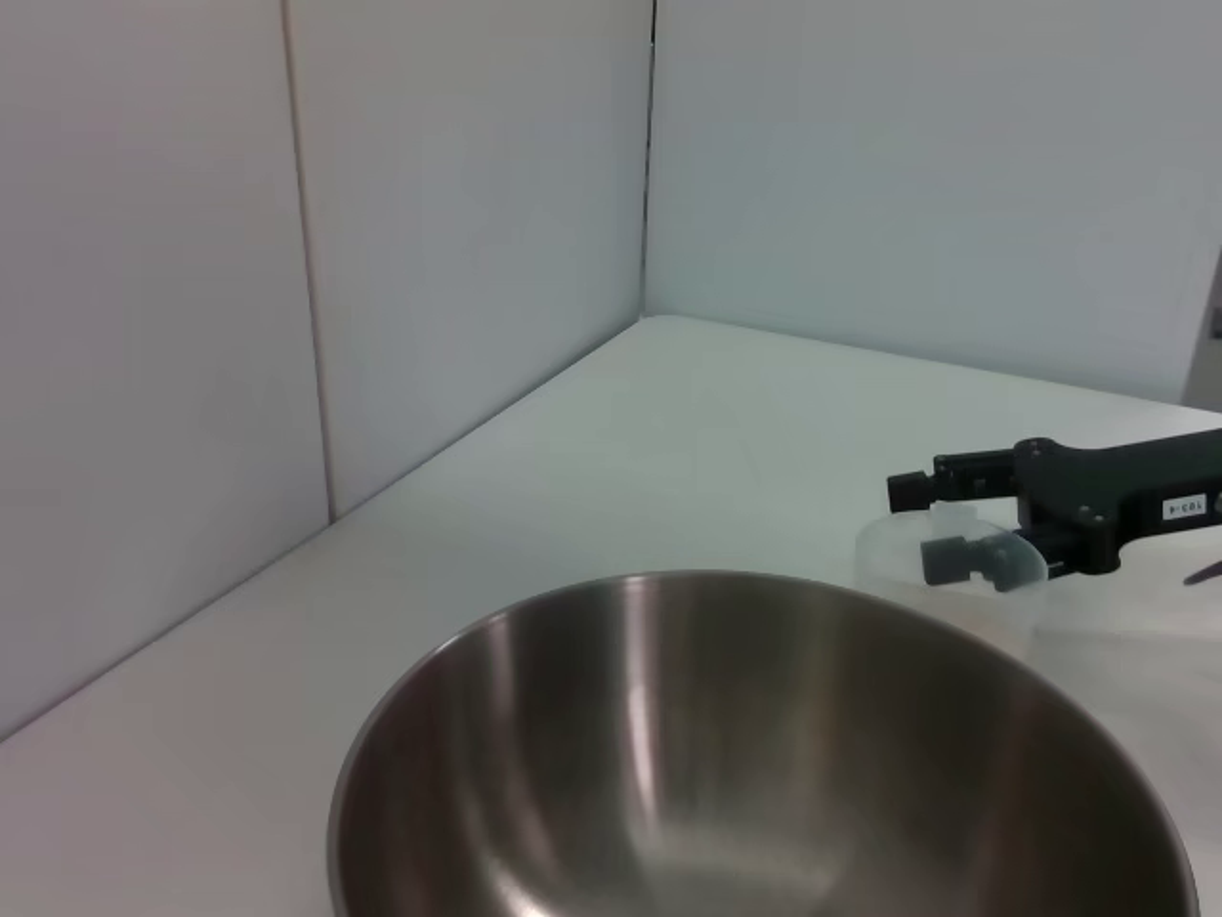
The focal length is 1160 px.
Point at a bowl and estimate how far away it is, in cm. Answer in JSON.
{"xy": [764, 767], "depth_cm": 42.2}
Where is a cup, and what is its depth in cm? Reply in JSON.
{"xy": [965, 583], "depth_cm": 46.9}
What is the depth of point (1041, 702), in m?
0.362
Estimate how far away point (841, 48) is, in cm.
79.2
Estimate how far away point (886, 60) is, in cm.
78.3
